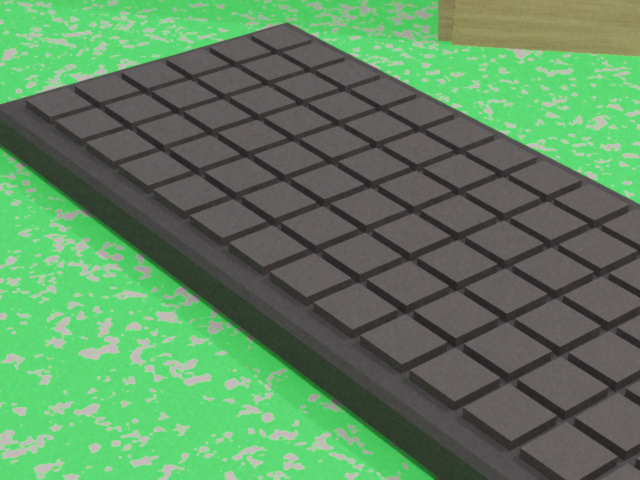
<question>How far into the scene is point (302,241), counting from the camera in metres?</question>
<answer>0.415 m</answer>
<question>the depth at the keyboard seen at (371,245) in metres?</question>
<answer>0.412 m</answer>
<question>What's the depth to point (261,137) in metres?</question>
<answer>0.467 m</answer>
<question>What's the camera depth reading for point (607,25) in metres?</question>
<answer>0.570 m</answer>
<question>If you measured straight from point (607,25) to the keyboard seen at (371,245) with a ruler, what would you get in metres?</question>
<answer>0.205 m</answer>
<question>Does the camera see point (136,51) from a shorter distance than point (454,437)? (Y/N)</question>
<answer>N</answer>
